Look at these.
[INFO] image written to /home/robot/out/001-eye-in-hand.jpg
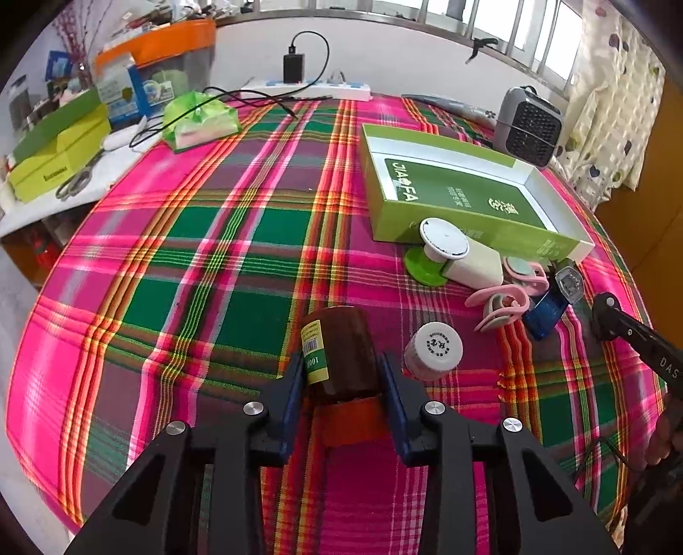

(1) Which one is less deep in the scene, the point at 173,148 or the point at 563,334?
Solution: The point at 563,334.
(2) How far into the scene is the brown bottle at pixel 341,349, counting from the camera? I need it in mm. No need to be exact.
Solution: 103 millimetres.
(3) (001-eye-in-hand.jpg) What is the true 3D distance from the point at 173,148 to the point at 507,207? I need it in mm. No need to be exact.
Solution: 400 millimetres.
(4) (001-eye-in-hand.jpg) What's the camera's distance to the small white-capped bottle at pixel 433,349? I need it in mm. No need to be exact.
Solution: 119 millimetres.
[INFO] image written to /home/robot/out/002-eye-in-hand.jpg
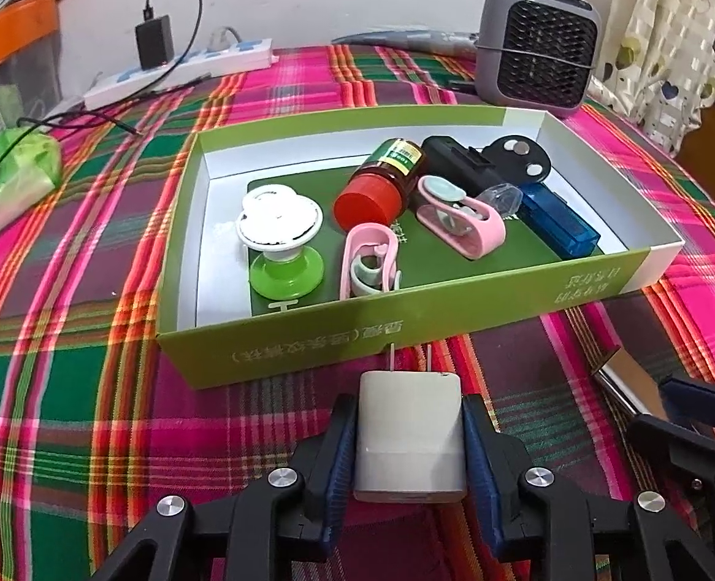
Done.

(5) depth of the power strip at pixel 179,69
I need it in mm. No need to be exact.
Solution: 363 millimetres.
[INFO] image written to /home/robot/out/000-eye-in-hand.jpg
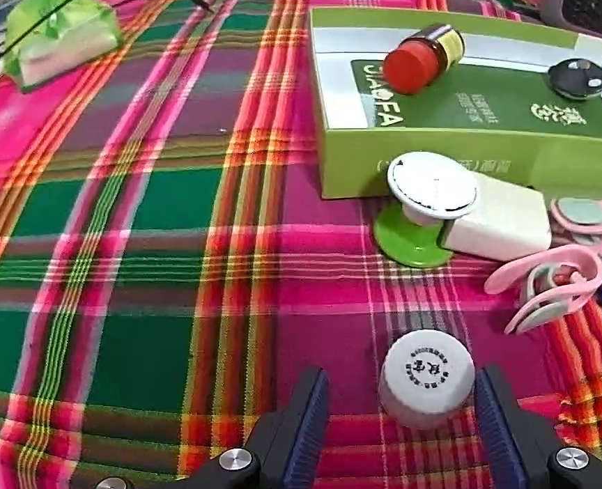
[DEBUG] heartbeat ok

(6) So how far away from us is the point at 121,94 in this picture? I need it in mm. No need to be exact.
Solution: 256 millimetres.
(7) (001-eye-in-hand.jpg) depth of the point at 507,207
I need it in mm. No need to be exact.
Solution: 234 millimetres.
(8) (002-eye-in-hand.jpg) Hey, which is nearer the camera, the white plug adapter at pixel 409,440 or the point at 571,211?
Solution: The white plug adapter at pixel 409,440.
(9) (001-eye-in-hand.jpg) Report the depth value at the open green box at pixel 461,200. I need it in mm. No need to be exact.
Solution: 224 millimetres.
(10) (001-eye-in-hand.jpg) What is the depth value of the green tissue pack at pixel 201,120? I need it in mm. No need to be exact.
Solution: 230 millimetres.
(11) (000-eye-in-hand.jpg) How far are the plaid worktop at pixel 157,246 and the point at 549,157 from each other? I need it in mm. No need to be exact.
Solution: 171 millimetres.
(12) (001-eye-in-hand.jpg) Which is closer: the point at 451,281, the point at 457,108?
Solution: The point at 451,281.
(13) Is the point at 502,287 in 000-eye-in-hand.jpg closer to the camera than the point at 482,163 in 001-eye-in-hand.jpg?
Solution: Yes.
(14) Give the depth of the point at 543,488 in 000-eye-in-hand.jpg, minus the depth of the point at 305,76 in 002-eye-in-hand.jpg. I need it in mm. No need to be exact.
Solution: -301 millimetres.
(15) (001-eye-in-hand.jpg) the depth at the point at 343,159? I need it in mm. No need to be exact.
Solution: 247 millimetres.
